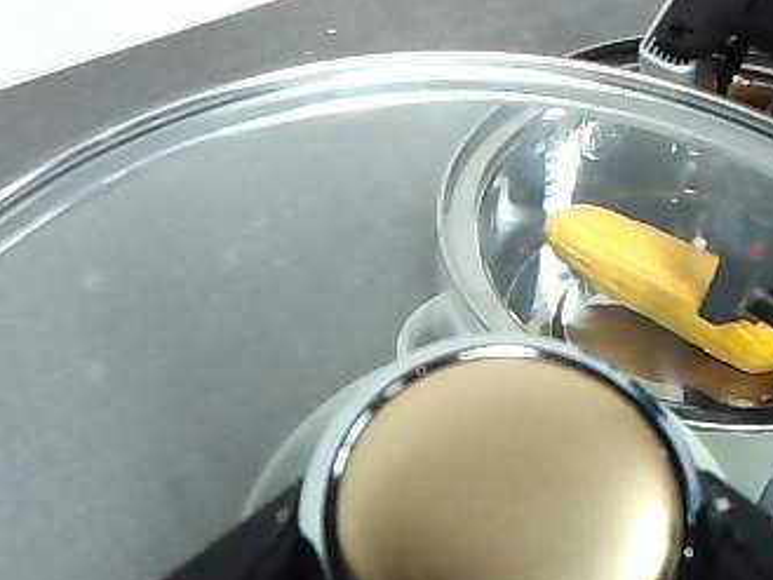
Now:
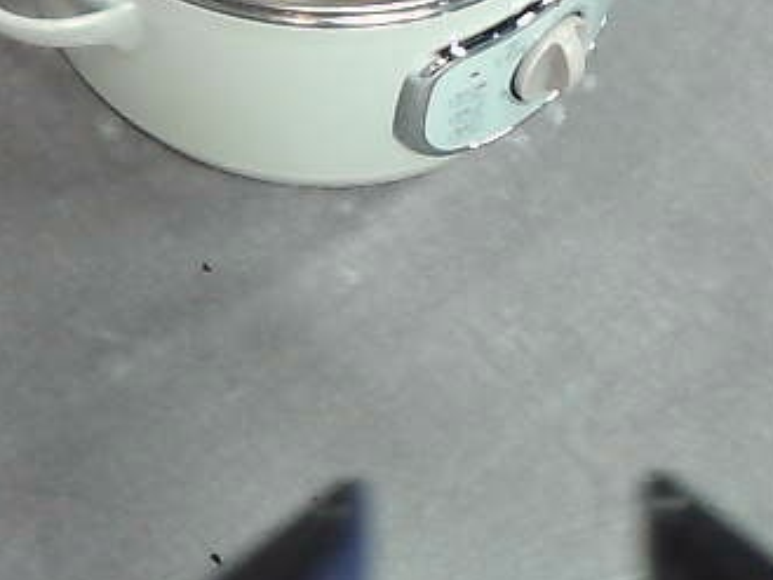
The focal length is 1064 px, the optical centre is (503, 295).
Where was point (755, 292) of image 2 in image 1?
out of view
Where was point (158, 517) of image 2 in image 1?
out of view
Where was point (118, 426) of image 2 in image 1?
out of view
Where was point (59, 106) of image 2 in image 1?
hidden
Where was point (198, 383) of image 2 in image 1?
out of view
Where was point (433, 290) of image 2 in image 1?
out of view
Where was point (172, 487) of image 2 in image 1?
out of view
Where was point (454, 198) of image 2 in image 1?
out of view
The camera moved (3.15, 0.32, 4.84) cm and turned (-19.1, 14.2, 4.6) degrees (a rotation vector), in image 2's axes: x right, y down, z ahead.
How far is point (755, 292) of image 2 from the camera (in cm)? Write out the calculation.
In image 1: out of view, so can't triangulate
Depth ≈ 48.5 cm
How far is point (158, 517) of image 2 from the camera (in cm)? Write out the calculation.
In image 1: out of view, so can't triangulate
Depth ≈ 41.5 cm
